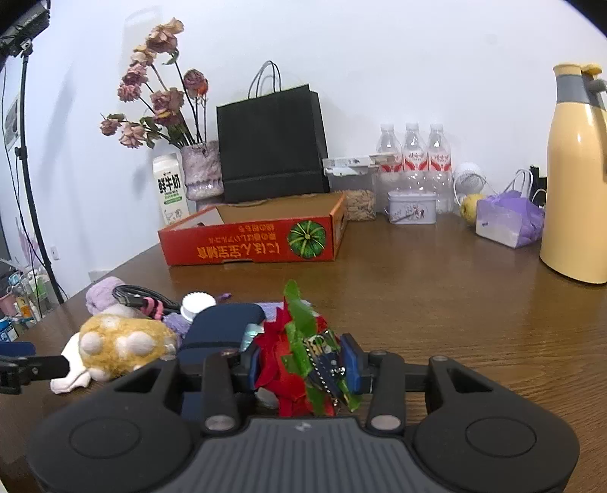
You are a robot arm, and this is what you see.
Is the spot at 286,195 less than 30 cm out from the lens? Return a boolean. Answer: False
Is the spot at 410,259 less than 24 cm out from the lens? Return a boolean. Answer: False
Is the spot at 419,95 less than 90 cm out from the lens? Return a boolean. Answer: True
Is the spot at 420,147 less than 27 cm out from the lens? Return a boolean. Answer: False
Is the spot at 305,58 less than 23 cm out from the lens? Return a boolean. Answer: False
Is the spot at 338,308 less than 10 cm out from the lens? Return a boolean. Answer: False
